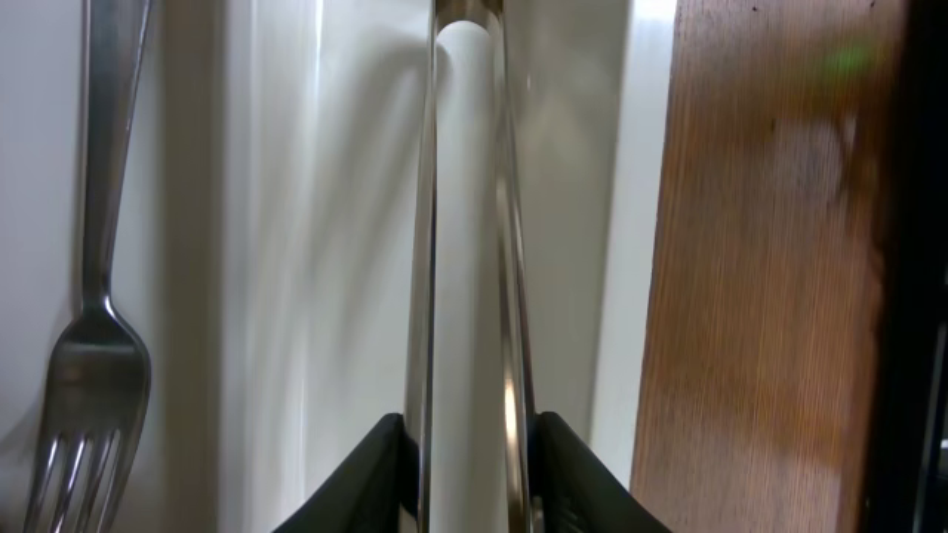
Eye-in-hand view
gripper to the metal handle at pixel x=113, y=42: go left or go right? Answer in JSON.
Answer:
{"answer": "left"}
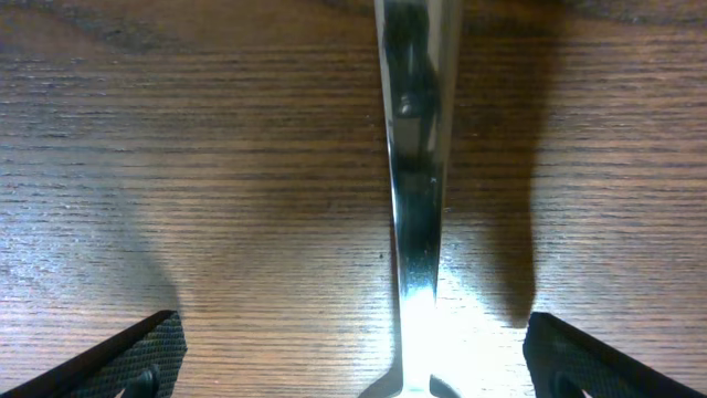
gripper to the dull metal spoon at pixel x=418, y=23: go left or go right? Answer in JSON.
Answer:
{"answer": "right"}
